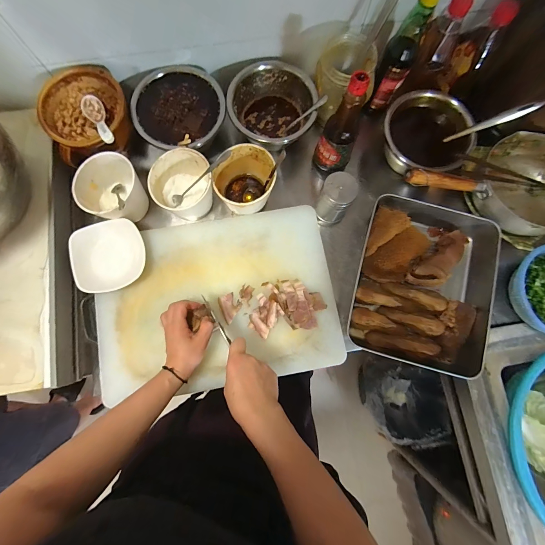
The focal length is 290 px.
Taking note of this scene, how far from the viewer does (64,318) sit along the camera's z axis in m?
0.506

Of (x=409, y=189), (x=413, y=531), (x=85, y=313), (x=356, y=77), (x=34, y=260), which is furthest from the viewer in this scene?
(x=413, y=531)

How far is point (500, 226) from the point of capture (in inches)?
21.70

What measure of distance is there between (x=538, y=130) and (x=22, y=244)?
99.0 centimetres

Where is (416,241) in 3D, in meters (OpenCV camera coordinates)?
(0.280, -0.060, 0.552)

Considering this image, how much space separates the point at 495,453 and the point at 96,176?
907 mm

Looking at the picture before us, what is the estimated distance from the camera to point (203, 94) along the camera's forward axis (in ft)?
1.786

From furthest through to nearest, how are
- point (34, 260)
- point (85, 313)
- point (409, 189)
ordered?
point (409, 189) → point (85, 313) → point (34, 260)

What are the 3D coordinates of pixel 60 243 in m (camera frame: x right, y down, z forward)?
(-0.383, -0.053, 0.516)

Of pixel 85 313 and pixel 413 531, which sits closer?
pixel 85 313

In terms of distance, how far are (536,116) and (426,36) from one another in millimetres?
285

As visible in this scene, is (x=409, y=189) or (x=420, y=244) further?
(x=409, y=189)

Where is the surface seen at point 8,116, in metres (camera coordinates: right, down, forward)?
(-0.503, -0.297, 0.545)

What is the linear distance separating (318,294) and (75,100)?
1.942ft

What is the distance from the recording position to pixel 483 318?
51.9cm

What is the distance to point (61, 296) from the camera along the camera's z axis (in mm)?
504

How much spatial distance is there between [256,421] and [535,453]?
614mm

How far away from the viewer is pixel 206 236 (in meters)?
0.553

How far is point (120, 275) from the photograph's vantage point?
52.8cm

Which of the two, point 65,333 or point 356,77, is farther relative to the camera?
point 65,333

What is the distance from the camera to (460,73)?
1.774 feet

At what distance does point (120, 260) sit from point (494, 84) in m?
0.803

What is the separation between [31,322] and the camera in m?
0.482
